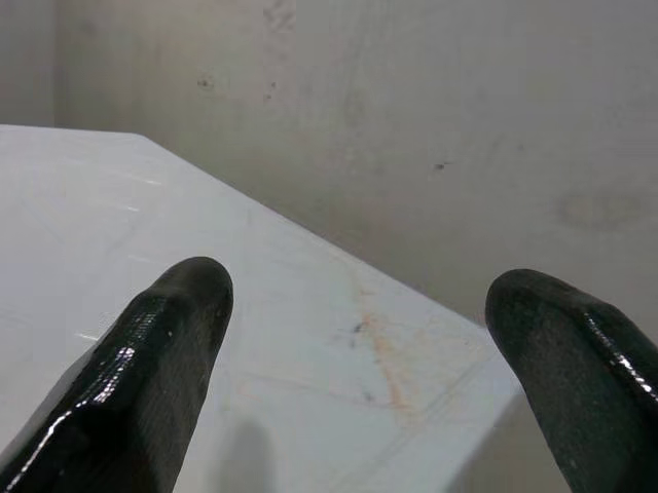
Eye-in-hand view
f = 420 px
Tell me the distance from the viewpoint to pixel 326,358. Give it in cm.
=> 28.1 centimeters.
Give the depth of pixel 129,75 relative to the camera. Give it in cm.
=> 94.4 centimeters.
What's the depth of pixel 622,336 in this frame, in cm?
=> 6.7 centimeters.
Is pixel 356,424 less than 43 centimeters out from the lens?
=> Yes.
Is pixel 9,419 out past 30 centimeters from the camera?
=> No.
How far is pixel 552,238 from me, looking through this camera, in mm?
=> 444 millimeters.
